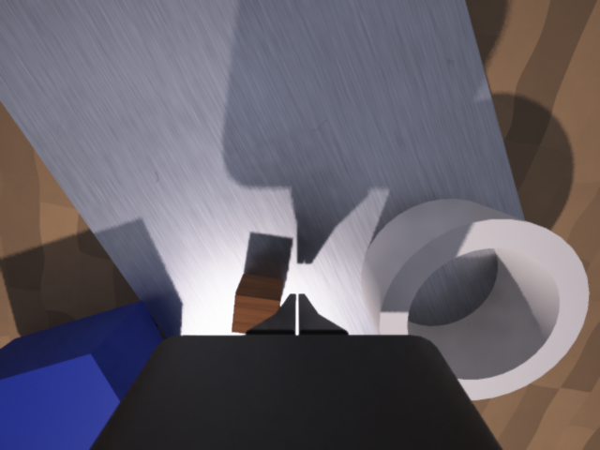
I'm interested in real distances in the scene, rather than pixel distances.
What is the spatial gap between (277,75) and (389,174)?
0.280 feet

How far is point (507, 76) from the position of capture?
166 millimetres

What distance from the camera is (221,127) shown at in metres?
0.170

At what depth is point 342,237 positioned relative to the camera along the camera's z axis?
189 millimetres

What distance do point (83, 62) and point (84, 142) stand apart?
42 millimetres

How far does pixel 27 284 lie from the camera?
0.200 metres

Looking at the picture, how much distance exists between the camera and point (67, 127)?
0.556ft

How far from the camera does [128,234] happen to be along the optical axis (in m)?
0.188

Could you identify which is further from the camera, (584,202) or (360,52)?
(584,202)

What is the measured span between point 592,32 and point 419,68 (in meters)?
0.094

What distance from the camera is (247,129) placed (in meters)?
0.170

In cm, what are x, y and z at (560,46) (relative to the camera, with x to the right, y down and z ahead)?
(14.1, -9.7, 16.2)

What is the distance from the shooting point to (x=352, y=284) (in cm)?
19.8

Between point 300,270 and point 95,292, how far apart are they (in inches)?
5.53

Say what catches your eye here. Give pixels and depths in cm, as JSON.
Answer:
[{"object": "block", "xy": [255, 301], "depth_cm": 17.1}]

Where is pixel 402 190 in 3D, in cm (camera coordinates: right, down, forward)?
(6.2, -2.1, 18.0)

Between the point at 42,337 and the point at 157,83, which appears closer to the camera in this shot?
the point at 157,83
